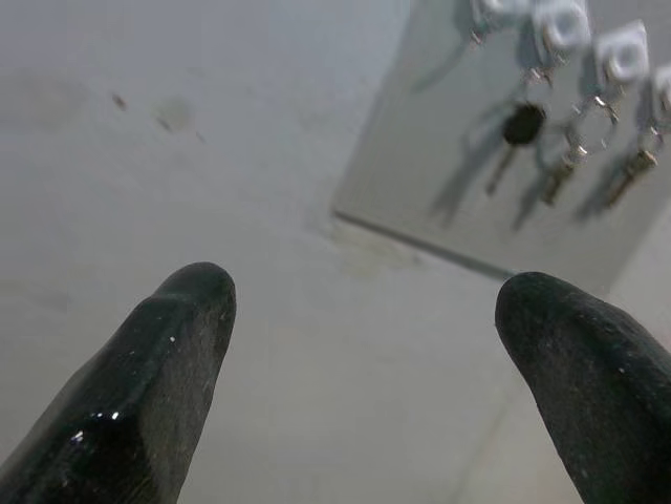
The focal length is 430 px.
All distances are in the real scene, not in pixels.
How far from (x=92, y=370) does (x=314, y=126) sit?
300 mm

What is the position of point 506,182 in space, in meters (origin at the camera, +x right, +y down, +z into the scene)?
(0.141, -0.059, 0.362)

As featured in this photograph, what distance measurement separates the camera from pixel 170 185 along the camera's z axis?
0.347 metres

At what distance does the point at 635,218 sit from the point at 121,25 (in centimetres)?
45.4

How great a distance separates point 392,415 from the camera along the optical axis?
461 millimetres

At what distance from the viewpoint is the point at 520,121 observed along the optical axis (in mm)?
339

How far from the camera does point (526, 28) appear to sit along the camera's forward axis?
1.027 feet

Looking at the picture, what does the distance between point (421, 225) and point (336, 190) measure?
8.2 cm

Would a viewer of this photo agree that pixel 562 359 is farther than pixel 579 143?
No

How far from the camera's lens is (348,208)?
0.365 m

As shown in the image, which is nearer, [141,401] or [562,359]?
[141,401]

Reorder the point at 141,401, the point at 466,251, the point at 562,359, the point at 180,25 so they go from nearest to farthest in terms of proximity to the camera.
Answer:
1. the point at 141,401
2. the point at 562,359
3. the point at 180,25
4. the point at 466,251

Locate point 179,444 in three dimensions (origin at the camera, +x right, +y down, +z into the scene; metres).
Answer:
(-0.027, 0.033, 0.071)

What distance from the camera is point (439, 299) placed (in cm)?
40.9

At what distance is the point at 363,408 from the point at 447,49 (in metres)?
0.352

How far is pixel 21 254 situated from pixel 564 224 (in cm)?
47.7

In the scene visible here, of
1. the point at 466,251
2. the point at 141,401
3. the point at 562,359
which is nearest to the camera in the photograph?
the point at 141,401

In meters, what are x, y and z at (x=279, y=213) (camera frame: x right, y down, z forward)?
(-0.053, -0.032, 0.363)

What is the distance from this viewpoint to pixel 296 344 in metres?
0.416

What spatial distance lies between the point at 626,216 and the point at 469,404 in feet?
0.805

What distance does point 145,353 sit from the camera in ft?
0.204

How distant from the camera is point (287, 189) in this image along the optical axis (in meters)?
0.355

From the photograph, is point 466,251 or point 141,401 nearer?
point 141,401
